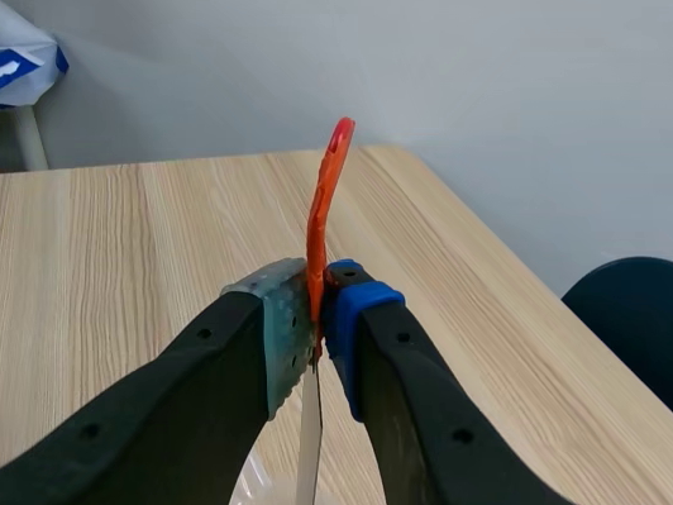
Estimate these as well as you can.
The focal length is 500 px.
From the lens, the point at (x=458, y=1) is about 639 mm away.
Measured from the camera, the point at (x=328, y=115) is 774 mm away.
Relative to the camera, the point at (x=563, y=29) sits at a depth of 625 mm.
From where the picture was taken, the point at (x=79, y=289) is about 475 mm away.
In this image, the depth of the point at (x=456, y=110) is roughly 722 mm.
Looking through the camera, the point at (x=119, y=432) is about 64 mm away.
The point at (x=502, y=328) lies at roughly 485 mm from the camera.
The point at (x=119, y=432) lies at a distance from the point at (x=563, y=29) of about 717 mm.
